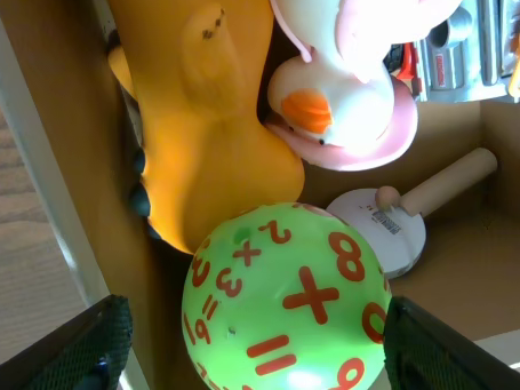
> Is the wooden handle at (465, 173) closer to the image's left edge than to its right edge?
A) yes B) no
B) no
> Pulling a string tight with the wooden handle at (465, 173) as the anchor and the yellow toy at (223, 168) as the far end, which way does it stretch in the image, left or right?
A) right B) left
B) left
